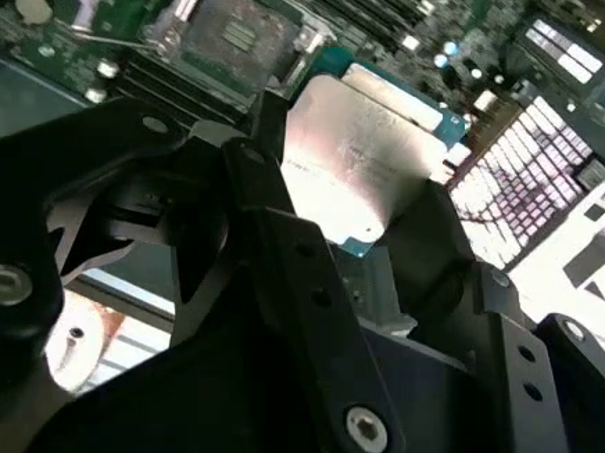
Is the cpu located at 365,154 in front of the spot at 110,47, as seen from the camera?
yes
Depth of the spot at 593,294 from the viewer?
Somewhere near 47.7 cm.
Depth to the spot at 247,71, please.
The spot at 247,71 sits about 34.8 cm away.
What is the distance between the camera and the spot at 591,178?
23.2 cm from the camera.
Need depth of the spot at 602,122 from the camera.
About 25.0 cm from the camera.
